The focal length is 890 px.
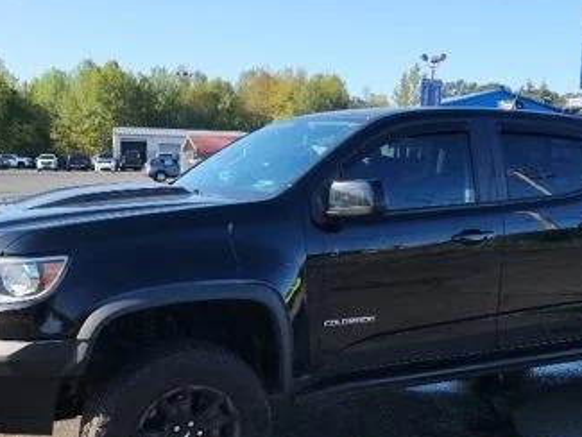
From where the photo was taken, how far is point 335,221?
4.25 m

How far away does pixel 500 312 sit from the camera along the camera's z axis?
15.8 feet

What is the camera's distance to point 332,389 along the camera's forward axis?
429cm

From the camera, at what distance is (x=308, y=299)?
13.7 feet

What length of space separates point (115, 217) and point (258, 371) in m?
1.03

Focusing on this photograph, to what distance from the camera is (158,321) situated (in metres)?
4.19

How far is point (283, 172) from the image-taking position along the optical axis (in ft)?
15.0

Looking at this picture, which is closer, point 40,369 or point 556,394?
point 40,369

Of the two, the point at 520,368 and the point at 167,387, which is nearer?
the point at 167,387

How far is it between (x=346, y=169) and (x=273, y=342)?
954 mm

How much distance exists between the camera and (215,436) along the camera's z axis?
4013mm

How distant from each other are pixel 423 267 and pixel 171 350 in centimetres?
136

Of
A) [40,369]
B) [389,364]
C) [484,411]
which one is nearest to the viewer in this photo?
[40,369]

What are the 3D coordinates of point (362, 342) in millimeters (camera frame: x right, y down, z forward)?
(357, 620, 4376)

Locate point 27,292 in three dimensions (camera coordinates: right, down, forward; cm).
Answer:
(-109, 31, 372)

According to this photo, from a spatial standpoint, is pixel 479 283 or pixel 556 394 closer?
pixel 479 283

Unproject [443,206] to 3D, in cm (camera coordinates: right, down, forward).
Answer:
(80, -6, 465)

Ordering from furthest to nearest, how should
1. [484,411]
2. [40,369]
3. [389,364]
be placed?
[484,411]
[389,364]
[40,369]

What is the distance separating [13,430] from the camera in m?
3.87

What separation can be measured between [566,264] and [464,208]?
0.80 meters

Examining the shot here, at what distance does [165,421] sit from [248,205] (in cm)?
105

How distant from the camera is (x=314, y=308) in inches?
165

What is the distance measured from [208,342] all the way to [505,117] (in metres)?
2.23
